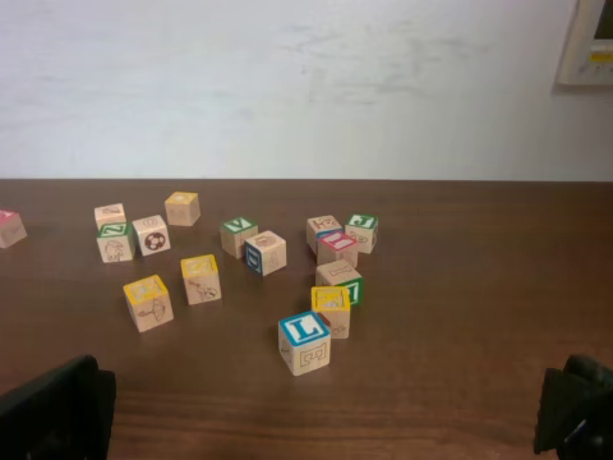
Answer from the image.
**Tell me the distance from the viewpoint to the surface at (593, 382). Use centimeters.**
7.8 centimeters

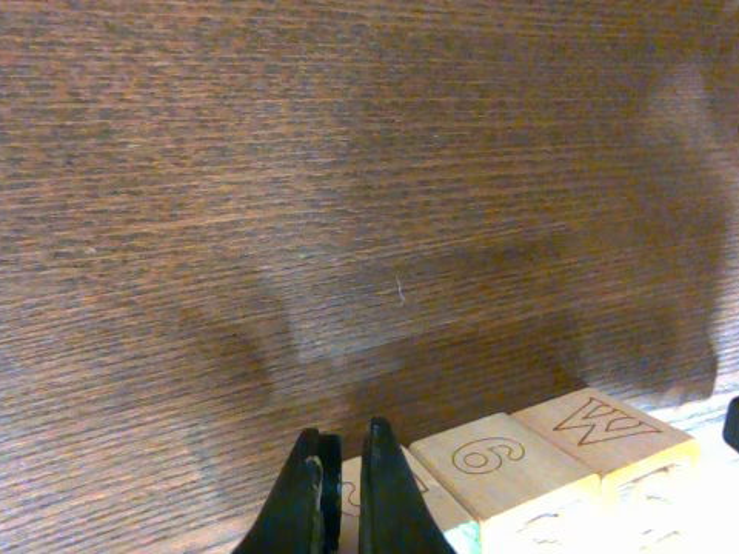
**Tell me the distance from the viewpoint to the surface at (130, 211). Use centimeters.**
9.0 centimeters

